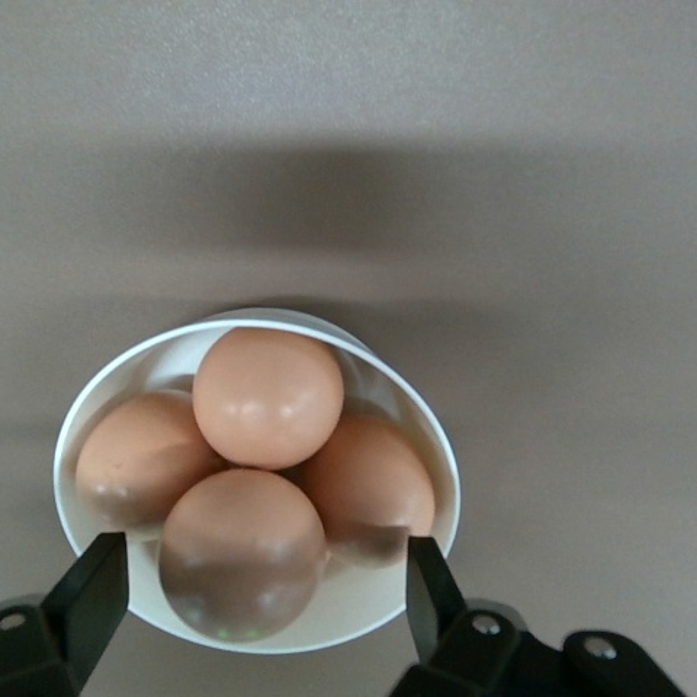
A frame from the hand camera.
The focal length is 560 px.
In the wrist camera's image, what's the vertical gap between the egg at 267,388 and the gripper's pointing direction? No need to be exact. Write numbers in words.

fifty-two millimetres up

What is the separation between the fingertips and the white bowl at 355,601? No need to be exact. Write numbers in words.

forty-three millimetres

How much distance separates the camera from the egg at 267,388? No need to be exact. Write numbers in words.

one hundred forty-five millimetres

